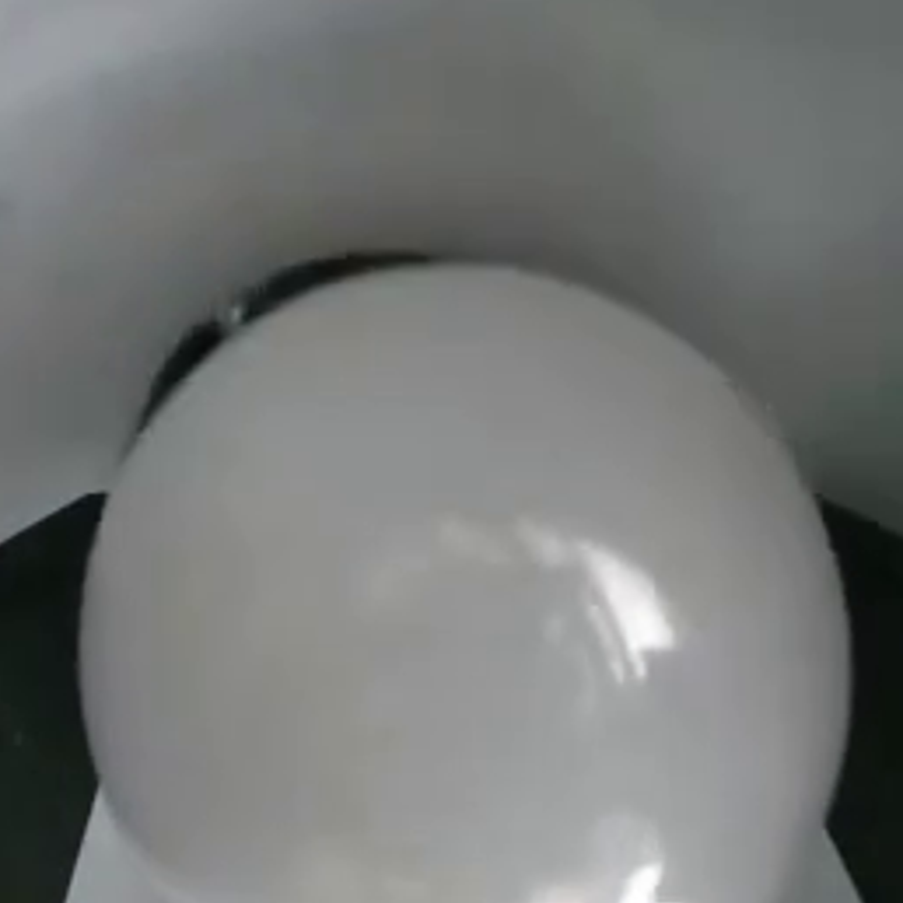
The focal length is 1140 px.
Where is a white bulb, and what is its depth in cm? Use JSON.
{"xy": [463, 659], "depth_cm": 7.7}
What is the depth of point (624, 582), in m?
0.077
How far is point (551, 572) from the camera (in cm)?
7.7
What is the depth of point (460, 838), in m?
0.077
